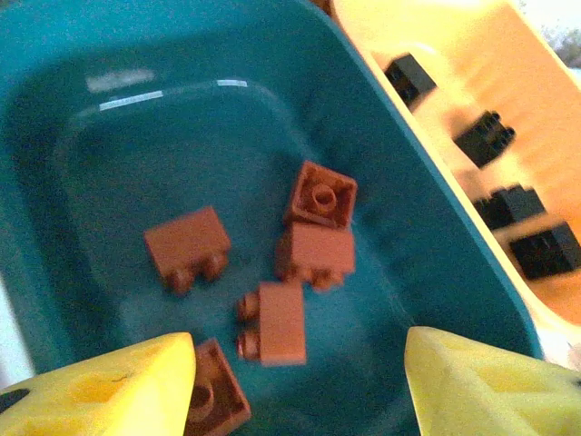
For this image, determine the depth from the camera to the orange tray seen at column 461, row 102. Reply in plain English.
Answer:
The z-distance from the camera to the orange tray seen at column 461, row 102 is 294 mm.
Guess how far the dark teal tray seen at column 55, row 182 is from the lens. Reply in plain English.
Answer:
From the look of it, the dark teal tray seen at column 55, row 182 is 164 mm from the camera.
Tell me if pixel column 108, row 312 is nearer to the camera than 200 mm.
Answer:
yes
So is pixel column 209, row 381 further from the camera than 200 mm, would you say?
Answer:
no
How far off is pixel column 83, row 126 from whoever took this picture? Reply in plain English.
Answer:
In this image, the depth of pixel column 83, row 126 is roughly 180 mm.
